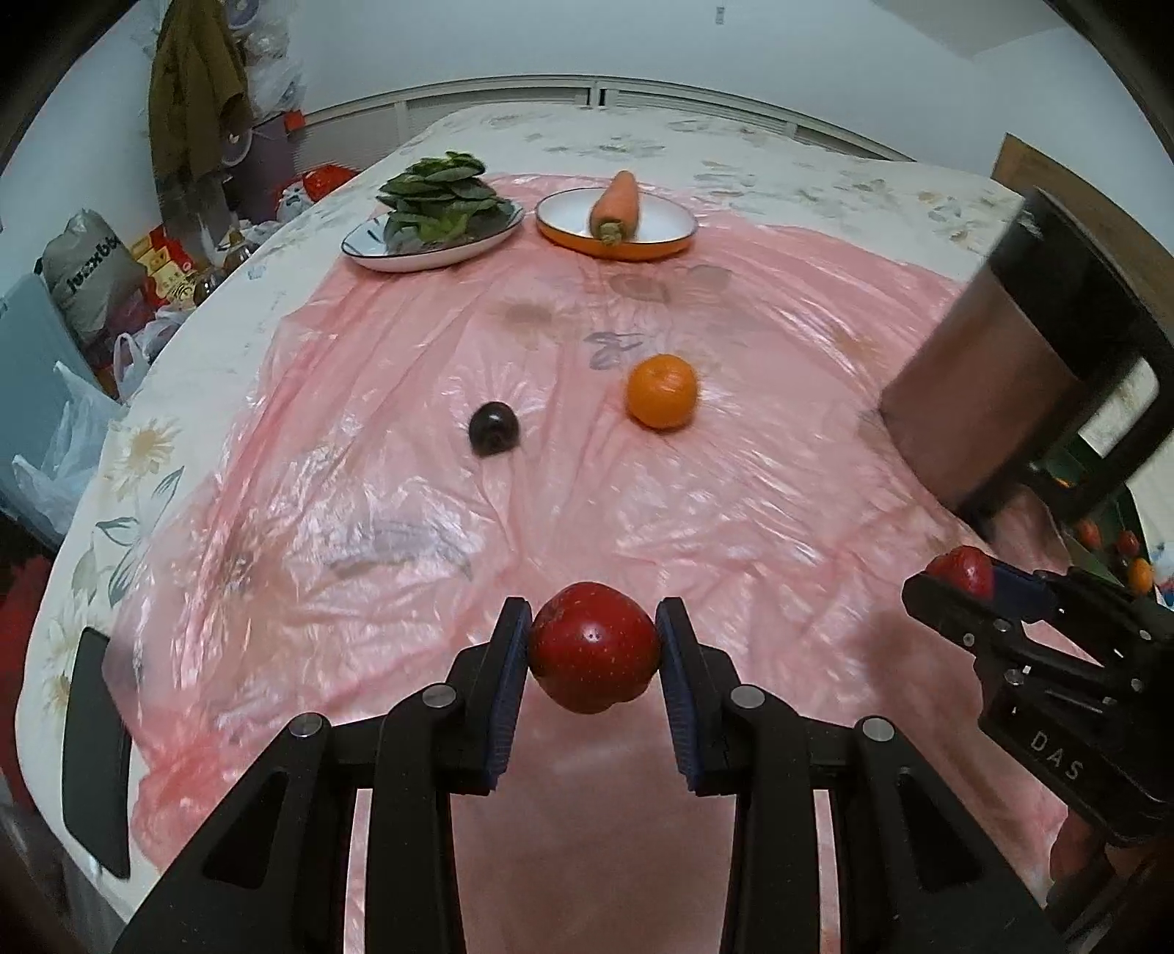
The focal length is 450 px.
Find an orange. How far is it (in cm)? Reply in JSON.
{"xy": [661, 391], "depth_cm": 24.5}
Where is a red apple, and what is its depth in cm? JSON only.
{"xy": [593, 646], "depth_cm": 9.8}
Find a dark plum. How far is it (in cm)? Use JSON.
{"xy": [494, 430], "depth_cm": 23.2}
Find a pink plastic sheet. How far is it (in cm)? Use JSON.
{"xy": [734, 514], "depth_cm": 22.6}
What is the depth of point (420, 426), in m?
0.240
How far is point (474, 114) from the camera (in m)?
0.832
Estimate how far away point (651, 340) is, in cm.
30.0
